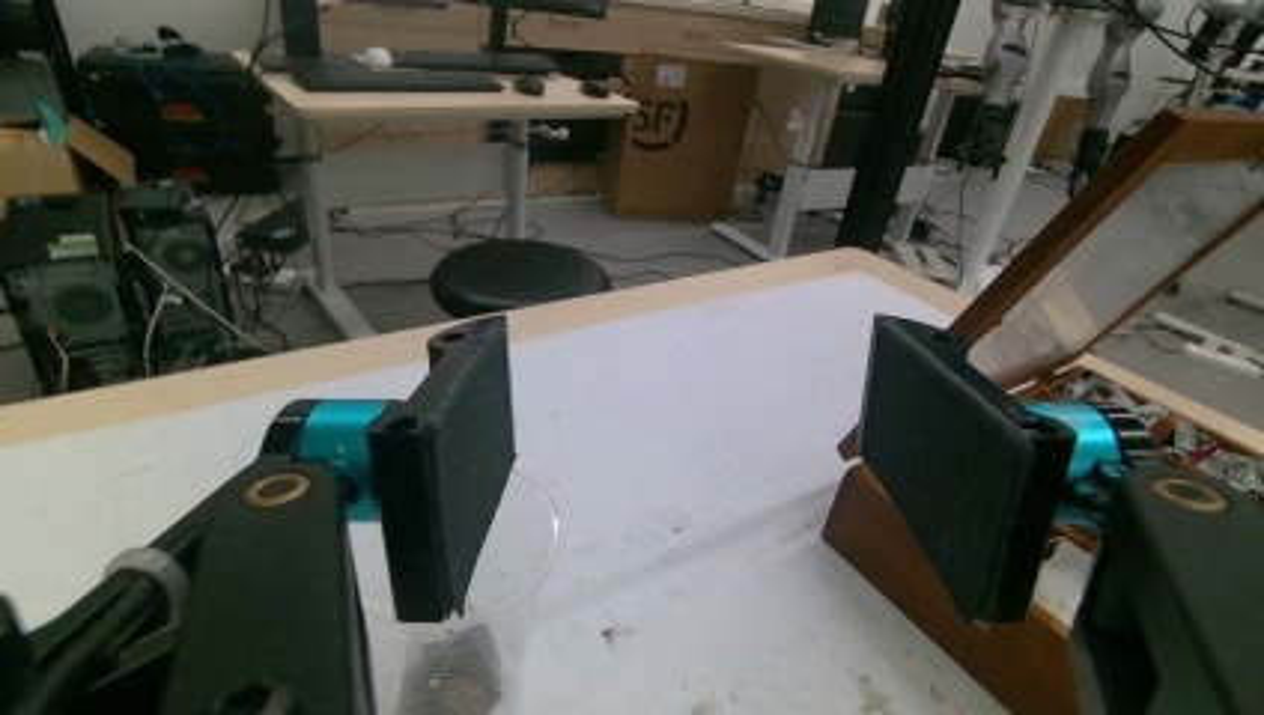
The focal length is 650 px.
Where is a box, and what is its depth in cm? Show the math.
Location: (672, 150)
Endpoints: (662, 218), (693, 58)
Apparent span = sqrt((693 - 662)^2 + (218 - 58)^2) = 163 px
Real span: about 62.7 cm
Depth = focal length * real span / apparent span = 650 * 62.7 / 163 = 250.0 cm
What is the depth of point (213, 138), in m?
2.317
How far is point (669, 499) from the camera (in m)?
0.367
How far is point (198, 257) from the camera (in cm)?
144.0
